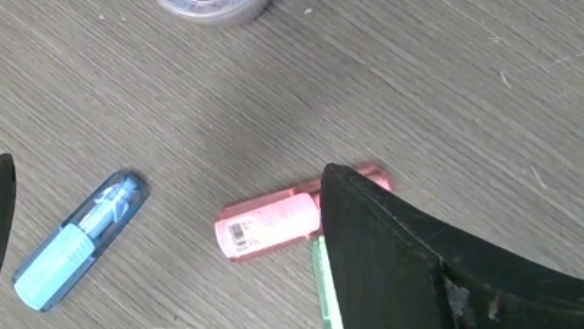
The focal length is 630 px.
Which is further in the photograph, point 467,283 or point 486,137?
point 486,137

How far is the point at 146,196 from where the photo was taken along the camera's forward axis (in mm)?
311

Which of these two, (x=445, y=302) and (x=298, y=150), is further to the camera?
(x=298, y=150)

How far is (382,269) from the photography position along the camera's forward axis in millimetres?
112

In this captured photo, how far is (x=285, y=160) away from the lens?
12.30 inches

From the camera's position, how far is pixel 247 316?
32.1 centimetres

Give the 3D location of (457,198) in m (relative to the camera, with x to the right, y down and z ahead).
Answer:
(0.076, 0.015, 0.316)

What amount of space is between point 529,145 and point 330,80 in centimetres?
9.5

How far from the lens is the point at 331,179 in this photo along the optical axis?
0.144 meters

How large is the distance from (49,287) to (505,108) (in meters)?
0.236

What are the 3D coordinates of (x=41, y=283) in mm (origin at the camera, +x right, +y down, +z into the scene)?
(-126, 61, 303)

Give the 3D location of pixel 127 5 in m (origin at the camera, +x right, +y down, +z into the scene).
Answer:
(-0.083, -0.081, 0.303)

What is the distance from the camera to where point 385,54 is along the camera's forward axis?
0.307 metres

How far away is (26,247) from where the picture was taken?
0.316 meters

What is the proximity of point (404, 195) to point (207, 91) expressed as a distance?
4.20 inches

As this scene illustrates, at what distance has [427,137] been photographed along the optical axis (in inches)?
12.30

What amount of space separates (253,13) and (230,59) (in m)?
0.030

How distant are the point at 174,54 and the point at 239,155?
6.0cm

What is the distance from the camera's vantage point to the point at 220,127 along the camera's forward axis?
0.310 metres

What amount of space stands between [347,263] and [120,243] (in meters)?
0.209

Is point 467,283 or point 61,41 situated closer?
point 467,283
